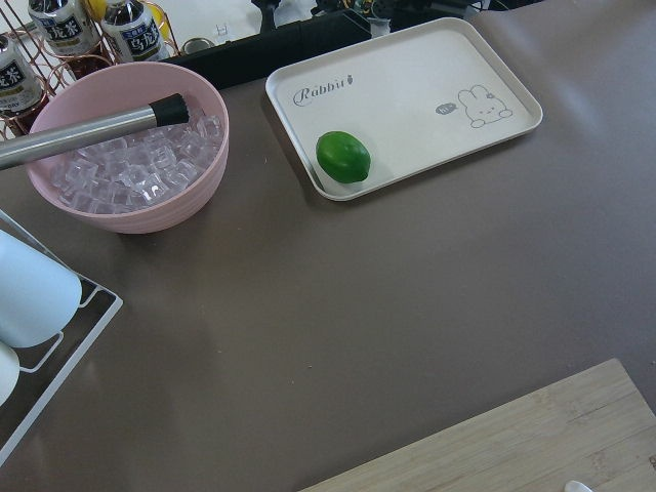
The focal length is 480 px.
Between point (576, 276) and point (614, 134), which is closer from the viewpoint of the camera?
point (576, 276)

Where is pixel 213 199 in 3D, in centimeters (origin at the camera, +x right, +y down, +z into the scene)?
(-13.3, -5.7, 55.2)

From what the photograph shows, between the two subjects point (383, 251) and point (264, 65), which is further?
point (264, 65)

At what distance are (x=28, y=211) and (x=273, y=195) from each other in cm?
28.2

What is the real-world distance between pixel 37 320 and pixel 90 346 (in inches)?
4.37

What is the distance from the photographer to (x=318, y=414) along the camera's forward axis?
1.440ft

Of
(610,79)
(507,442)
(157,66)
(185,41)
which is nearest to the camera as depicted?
(507,442)

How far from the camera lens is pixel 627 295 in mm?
490

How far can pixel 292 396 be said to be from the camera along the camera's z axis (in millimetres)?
447

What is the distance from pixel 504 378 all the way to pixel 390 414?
0.115m

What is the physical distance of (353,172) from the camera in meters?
0.528

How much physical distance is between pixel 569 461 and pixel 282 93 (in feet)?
1.697

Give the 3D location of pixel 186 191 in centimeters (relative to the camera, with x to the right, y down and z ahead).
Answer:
(-13.4, -5.4, 44.8)

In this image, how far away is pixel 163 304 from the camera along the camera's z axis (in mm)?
492

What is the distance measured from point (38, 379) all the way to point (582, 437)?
49.9cm

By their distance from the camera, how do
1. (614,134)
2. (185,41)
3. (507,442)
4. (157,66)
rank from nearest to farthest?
(507,442) < (157,66) < (614,134) < (185,41)

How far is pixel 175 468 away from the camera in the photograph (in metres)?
0.418

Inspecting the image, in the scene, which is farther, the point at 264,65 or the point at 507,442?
the point at 264,65

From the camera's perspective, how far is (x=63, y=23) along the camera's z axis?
1.927 feet

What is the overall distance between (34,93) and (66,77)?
82 mm

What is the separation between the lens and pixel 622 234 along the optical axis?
523 mm

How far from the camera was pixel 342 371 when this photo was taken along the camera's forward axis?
45.7 cm

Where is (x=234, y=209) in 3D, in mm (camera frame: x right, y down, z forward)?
(-108, -45, 545)
